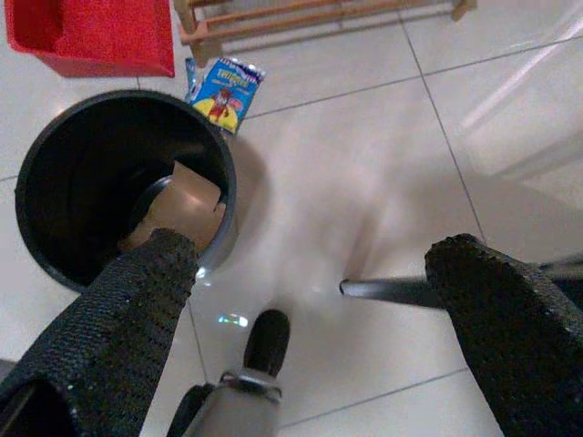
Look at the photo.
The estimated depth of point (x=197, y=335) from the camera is 661mm.
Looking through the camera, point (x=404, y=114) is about 733mm away.
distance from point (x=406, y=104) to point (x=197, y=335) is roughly 603mm
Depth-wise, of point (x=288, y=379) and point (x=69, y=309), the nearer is point (x=69, y=309).
